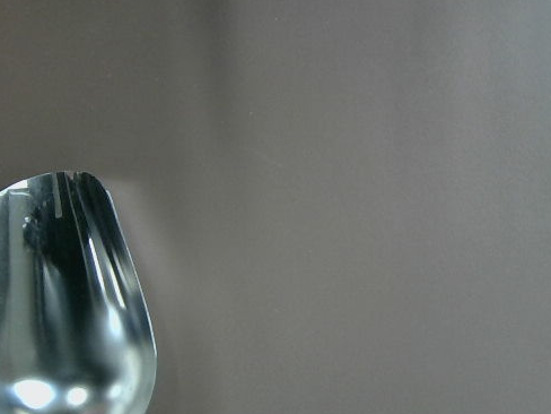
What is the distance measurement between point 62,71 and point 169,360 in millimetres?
172

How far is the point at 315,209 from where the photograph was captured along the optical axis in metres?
0.30

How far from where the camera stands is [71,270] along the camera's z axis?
10.97 inches

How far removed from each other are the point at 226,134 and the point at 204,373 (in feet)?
0.46

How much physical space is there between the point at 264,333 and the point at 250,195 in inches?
3.18

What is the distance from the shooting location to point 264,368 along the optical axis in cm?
31.0

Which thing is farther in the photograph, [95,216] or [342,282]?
[342,282]

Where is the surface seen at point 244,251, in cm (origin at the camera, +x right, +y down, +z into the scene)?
(-1.8, 2.5, 30.0)

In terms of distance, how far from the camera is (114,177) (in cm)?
29.5

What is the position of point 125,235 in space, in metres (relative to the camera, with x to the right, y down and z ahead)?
(-0.084, 0.016, 0.299)

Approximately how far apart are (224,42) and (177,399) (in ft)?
0.68

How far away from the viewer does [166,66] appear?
28.6 cm

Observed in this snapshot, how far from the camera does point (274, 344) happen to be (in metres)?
0.31

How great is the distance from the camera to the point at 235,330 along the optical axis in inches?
12.07

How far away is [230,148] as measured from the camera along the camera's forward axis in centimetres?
29.2

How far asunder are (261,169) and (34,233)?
0.12 meters

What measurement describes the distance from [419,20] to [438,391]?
0.706 feet

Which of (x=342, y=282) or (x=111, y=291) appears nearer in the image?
(x=111, y=291)

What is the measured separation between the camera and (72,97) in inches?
11.38

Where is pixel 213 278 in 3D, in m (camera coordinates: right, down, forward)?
(-0.035, 0.041, 0.303)
